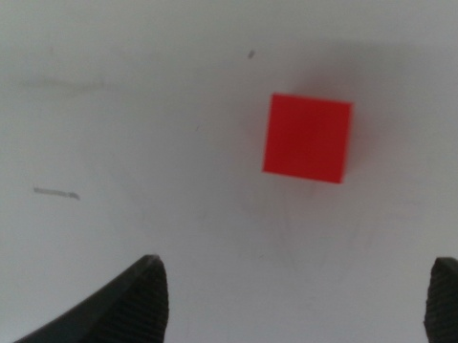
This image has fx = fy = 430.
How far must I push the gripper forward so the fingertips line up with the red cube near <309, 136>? 141 millimeters
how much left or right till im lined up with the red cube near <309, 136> right: 15 millimeters
